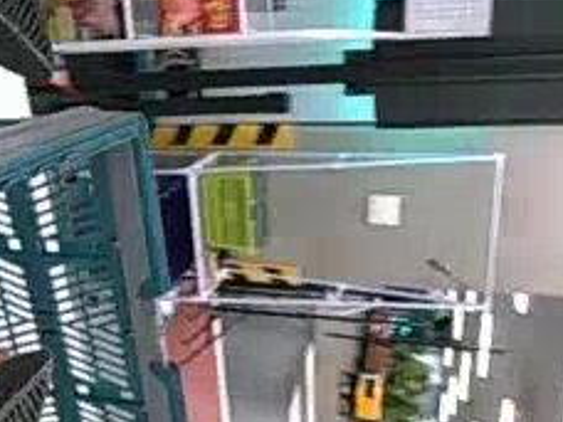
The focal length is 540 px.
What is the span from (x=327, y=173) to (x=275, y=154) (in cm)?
23.5

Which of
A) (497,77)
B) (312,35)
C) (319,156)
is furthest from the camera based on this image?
(319,156)

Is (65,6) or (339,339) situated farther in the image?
(339,339)

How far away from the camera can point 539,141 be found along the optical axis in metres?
2.022

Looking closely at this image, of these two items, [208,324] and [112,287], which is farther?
[208,324]

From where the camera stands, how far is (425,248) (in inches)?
88.84

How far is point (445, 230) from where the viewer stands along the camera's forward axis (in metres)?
2.216

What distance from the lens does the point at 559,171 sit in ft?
6.684

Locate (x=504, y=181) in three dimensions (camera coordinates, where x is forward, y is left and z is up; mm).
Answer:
(2101, -868, 115)

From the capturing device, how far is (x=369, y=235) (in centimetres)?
230.2

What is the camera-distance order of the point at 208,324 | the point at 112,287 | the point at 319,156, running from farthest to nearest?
the point at 208,324 > the point at 319,156 > the point at 112,287

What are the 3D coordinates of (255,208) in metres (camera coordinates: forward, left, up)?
(2.135, 0.105, 0.009)

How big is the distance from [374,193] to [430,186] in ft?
0.753

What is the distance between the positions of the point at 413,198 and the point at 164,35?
4.171 ft

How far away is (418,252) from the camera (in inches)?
89.43

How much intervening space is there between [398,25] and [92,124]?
3.814 ft

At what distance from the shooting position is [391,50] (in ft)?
4.413

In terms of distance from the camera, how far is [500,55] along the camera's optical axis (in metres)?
1.277

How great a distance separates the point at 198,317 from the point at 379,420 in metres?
5.672

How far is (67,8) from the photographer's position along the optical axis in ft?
4.629

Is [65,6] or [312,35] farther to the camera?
[65,6]

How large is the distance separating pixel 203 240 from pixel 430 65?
116.6cm

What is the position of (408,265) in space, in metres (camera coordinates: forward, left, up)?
(2.295, -0.540, -0.232)
